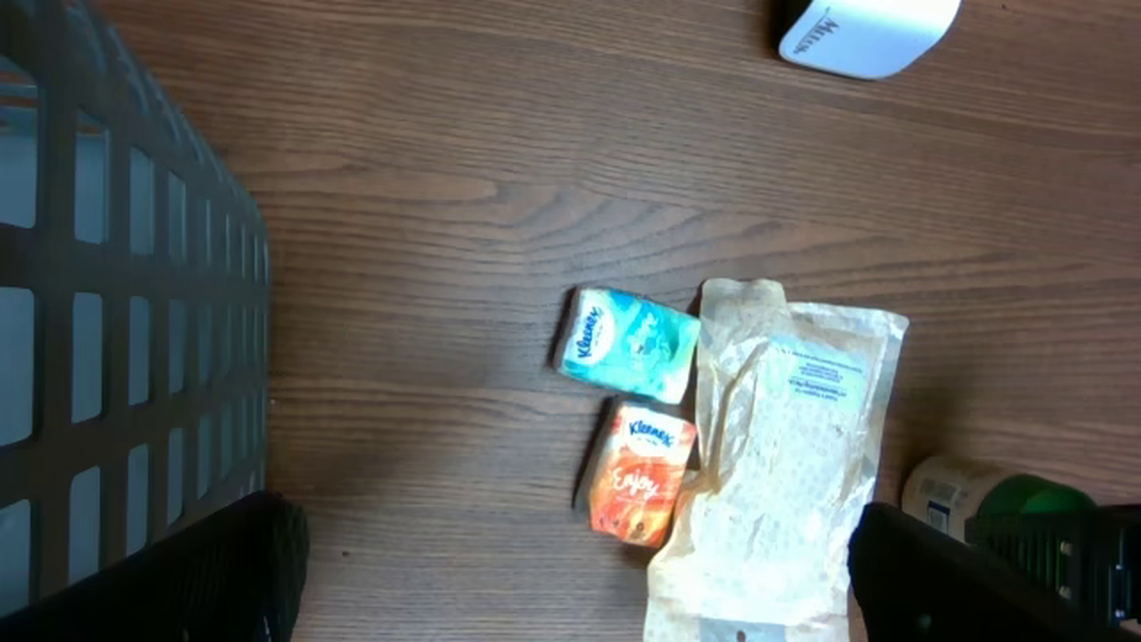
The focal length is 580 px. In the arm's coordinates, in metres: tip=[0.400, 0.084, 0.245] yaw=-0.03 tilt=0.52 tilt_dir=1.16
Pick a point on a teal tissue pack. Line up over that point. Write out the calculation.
Teal tissue pack: at (628, 341)
Going straight down, the gripper lands at: (483, 387)
Gap right in the image ≈ 0.079 m
Gap up in the image ≈ 0.028 m
Image right, in the arm's axes = (cos(yaw), sin(yaw)) = (cos(-0.03), sin(-0.03)) = (1.000, -0.030)
Image up, in the arm's axes = (-sin(yaw), cos(yaw)) = (0.030, 1.000)
Move = gap right × image right + gap up × image up = 0.079 × (1.000, -0.030) + 0.028 × (0.030, 1.000) = (0.080, 0.026) m
Goal = tip + move = (0.400, 0.084) + (0.080, 0.026) = (0.480, 0.110) m
Length of the move = √(0.080² + 0.026²) = 0.084 m
Already lined up (within 0.02 m)? 0.084 ≥ 0.02, so no
